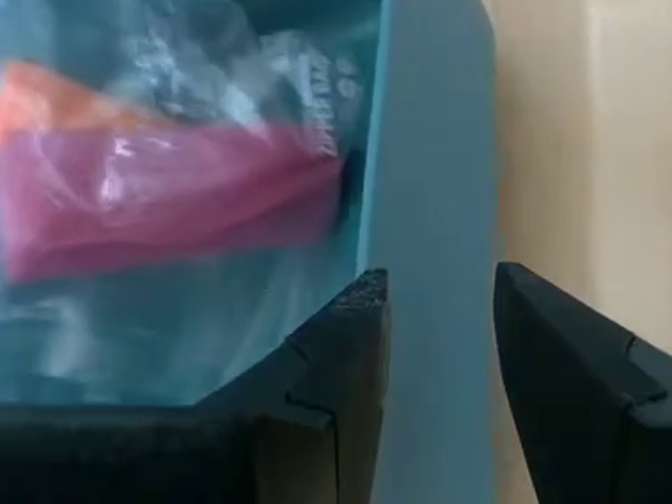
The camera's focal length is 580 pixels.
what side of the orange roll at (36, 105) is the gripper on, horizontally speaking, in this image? right
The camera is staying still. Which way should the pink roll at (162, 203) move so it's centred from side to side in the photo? right
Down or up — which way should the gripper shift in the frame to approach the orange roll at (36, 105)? up
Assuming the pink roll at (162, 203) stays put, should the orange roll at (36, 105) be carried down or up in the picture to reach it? down
